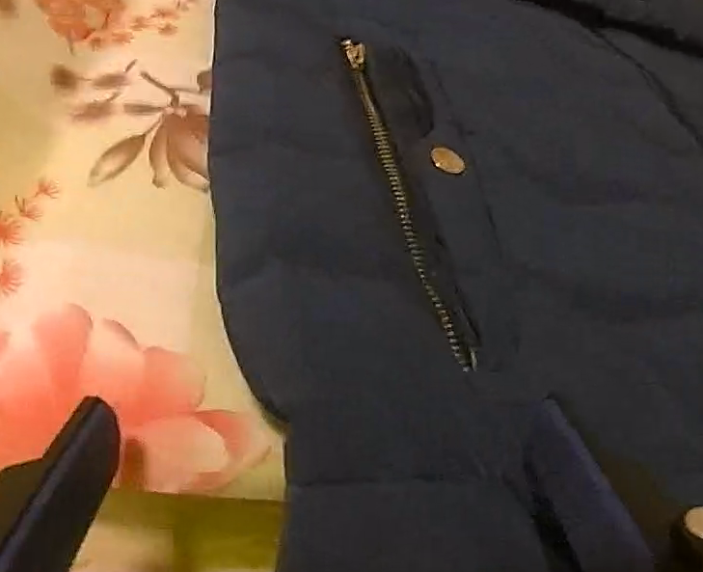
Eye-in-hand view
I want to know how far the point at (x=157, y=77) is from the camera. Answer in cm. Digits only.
21.5

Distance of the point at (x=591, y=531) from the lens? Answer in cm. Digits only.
8.7

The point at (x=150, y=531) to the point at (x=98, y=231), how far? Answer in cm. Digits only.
8.7

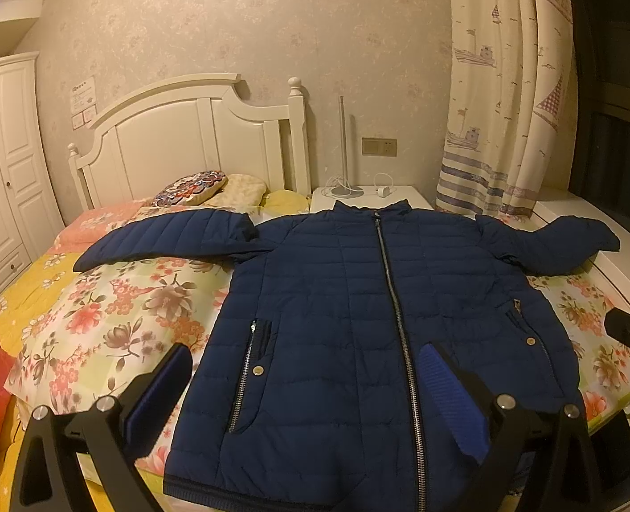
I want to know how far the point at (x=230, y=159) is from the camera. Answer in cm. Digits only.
128.7

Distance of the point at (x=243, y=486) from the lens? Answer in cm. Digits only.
18.5

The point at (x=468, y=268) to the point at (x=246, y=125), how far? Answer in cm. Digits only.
116.0

